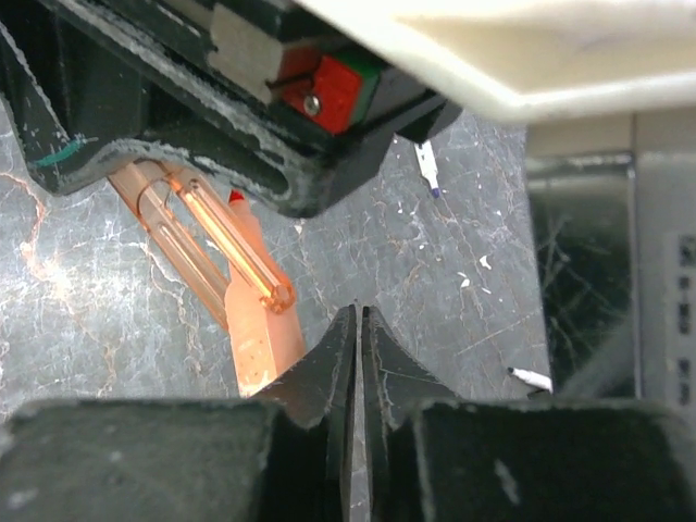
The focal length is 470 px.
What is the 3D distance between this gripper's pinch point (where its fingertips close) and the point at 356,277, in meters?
0.180

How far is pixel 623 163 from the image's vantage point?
0.039 meters

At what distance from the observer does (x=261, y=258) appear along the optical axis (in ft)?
0.414

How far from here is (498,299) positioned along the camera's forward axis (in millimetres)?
349

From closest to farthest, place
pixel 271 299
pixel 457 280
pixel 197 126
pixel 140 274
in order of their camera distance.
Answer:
pixel 197 126 → pixel 271 299 → pixel 140 274 → pixel 457 280

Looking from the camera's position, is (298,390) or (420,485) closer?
(420,485)

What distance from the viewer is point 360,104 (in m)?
0.056

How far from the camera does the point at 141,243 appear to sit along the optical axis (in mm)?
304

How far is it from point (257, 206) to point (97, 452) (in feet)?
0.995

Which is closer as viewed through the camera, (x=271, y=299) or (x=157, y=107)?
(x=157, y=107)

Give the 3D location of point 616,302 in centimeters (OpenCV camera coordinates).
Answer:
(2.6, 0.4, 4.5)

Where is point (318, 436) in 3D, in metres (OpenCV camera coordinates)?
(-0.003, 0.016, 0.044)

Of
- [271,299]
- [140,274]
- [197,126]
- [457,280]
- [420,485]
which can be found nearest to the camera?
[420,485]

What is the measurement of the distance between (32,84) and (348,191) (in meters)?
0.090

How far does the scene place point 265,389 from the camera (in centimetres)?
8.5

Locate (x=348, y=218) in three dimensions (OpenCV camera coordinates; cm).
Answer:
(0.1, -3.1, 34.2)

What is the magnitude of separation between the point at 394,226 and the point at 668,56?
1.021 ft

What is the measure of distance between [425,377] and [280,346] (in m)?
0.047

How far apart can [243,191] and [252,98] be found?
13 mm

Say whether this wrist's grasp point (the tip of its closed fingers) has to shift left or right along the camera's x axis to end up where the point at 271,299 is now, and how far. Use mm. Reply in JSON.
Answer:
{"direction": "left", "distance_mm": 24}

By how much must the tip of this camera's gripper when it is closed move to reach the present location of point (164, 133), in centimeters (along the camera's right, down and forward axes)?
(-3.4, -3.8, -7.1)

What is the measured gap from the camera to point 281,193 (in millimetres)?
63

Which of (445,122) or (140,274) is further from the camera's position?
(140,274)

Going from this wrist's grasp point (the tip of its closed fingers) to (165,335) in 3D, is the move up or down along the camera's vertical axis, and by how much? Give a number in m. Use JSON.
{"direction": "down", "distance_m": 0.028}

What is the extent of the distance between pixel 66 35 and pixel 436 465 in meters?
0.108

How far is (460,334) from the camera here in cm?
33.3

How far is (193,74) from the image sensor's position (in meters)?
0.064
